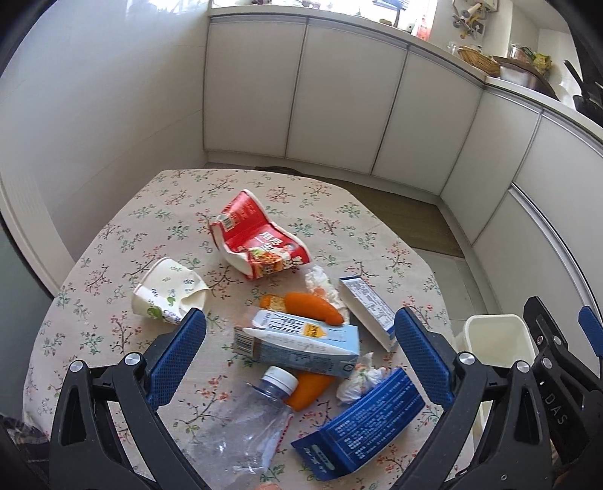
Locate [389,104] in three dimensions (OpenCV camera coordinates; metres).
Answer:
(0.361, -0.585, 0.775)

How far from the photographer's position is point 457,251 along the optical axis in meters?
0.869

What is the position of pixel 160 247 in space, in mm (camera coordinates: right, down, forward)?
(-216, 1, 308)

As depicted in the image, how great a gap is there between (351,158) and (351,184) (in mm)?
139

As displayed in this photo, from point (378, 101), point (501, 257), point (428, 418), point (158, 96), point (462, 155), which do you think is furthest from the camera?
point (462, 155)

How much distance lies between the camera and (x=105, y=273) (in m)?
0.253

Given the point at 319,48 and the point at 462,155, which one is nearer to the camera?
the point at 319,48

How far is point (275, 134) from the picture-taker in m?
0.922

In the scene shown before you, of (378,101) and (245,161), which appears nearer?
(378,101)

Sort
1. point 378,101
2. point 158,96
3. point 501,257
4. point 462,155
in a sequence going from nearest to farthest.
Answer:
point 158,96
point 501,257
point 378,101
point 462,155

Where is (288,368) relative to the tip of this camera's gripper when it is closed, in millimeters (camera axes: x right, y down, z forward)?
(-13, 86, 79)

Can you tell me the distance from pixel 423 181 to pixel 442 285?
55.4 cm

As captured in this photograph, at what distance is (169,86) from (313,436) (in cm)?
92.2

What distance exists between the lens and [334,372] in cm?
19.7

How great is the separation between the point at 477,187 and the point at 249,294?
38.37 inches

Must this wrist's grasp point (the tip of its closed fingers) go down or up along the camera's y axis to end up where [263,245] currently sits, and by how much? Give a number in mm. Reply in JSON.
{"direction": "up", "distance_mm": 36}

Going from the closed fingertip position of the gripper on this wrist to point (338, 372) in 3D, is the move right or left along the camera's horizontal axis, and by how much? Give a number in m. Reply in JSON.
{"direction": "right", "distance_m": 0.035}

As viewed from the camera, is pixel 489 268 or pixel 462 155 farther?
pixel 462 155

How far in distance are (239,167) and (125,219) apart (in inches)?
31.15

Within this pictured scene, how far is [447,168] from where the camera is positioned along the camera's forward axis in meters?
0.931

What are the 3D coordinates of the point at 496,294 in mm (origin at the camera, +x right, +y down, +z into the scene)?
(677, 166, 586)

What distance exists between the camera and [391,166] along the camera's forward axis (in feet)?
3.215

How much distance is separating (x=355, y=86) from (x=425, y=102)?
310 mm

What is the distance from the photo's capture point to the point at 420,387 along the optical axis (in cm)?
22.1

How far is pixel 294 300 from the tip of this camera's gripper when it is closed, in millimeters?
134

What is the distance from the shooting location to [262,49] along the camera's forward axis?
65.2cm

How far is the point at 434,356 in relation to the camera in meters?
0.068
